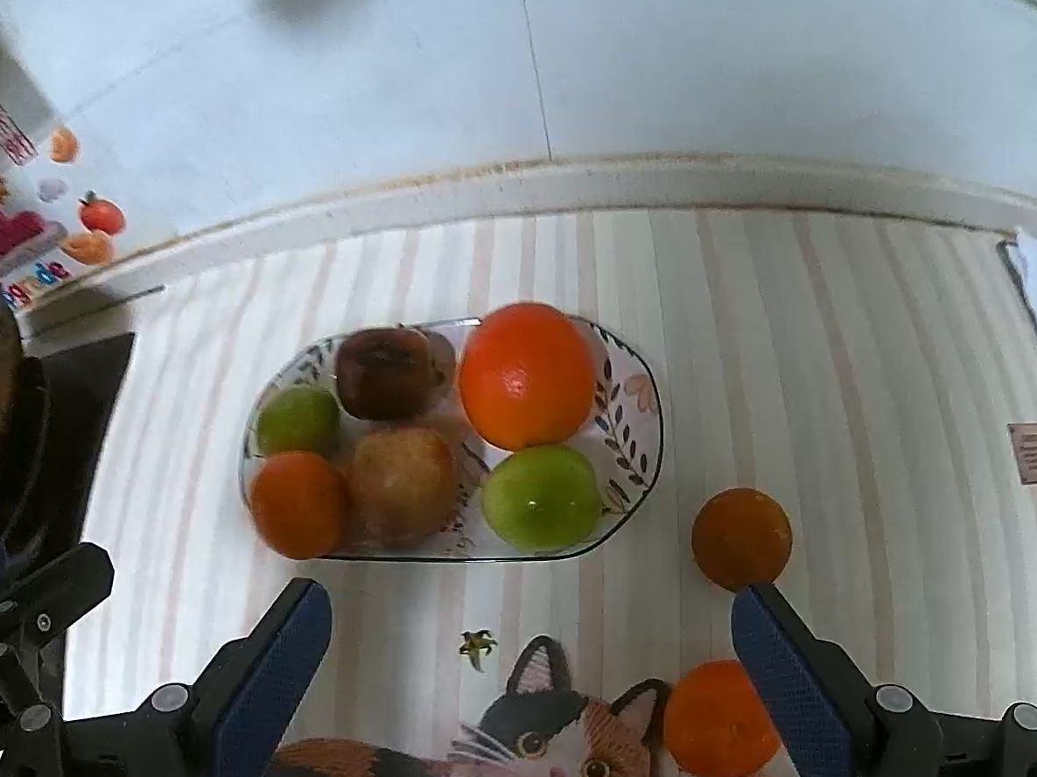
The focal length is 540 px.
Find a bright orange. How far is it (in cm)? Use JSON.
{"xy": [525, 365], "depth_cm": 27.2}
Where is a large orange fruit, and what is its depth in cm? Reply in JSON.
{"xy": [297, 491], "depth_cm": 27.2}
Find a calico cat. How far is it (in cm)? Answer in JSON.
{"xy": [555, 763], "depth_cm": 25.9}
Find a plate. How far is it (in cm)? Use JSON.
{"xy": [622, 436], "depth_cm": 31.6}
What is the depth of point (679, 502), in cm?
30.8
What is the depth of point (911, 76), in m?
0.254
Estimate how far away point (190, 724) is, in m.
0.063
